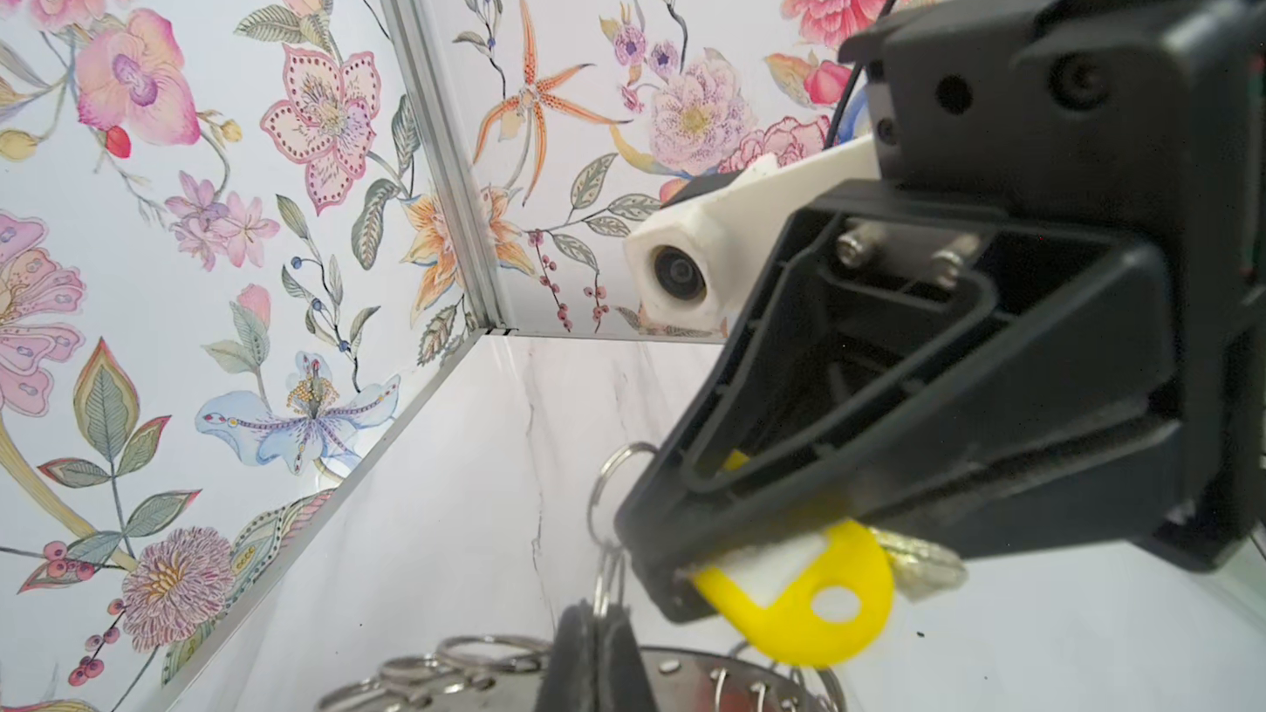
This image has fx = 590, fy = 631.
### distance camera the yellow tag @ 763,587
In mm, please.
around 83 millimeters

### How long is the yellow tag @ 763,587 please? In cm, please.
around 2.2 centimeters

